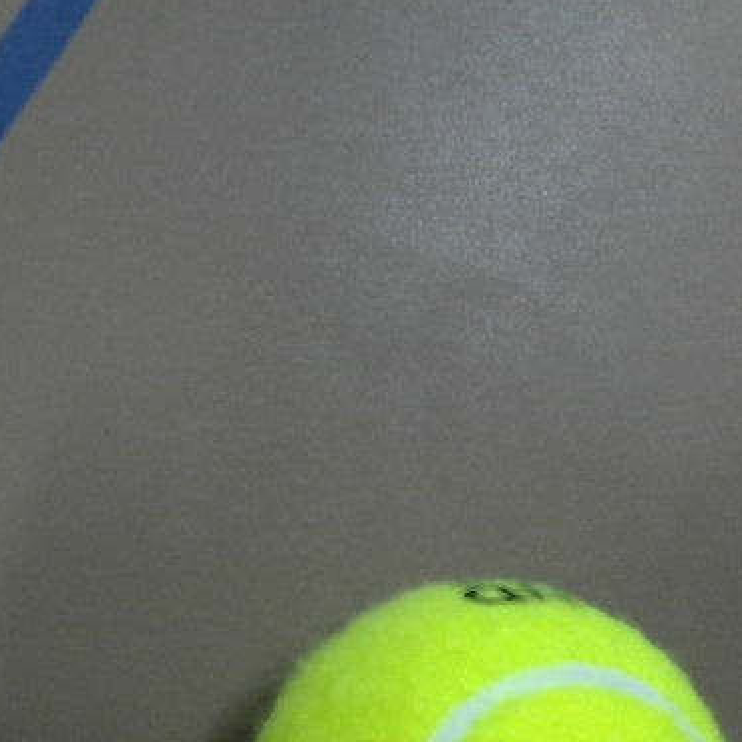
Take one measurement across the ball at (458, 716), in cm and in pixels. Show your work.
Actual size ≈ 6.0 cm
Opposite edges: (269, 716), (711, 716)
Size in pixels = 711 - 269 = 442 px
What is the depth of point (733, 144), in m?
0.195
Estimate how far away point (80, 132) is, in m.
0.164
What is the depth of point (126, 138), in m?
0.166
